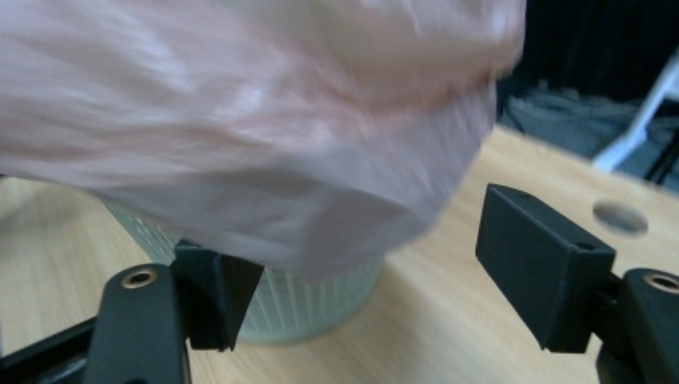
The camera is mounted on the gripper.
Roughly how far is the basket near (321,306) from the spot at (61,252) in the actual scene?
Roughly 28.9 centimetres.
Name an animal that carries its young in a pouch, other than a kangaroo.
A koala
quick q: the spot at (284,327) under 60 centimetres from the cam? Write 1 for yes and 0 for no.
1
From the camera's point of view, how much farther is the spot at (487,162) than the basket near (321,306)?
About 20.8 centimetres further away.
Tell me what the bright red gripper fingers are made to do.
The gripper fingers are black, and they're for grasping things.
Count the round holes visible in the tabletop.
There is one round hole in the tabletop.
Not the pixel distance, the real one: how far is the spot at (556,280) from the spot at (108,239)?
40.9 centimetres or so.
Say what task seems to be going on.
Handling a plastic bag at a bin
